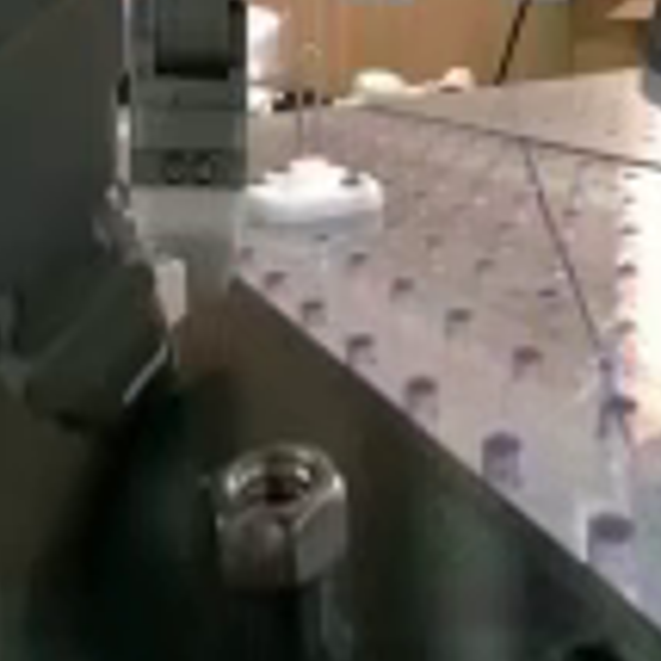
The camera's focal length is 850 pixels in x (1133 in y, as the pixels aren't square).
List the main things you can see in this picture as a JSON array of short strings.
["metal hex nut", "surface with rows of holes", "rounded white object", "dark gripper parts"]
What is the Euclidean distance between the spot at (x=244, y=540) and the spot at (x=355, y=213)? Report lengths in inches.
approximately 7.9 in
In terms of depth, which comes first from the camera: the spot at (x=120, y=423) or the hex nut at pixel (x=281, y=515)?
the hex nut at pixel (x=281, y=515)
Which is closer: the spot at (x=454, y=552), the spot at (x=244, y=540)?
the spot at (x=244, y=540)
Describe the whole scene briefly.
A blurry close-up shows a metal hex nut in the foreground against a dark area, with dark gripper parts on the left. Beyond it is a pale surface with rows of holes and a rounded white object resting on it. The background is a warm brown with a few more white items.
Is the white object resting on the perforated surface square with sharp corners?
No, it's rounded.
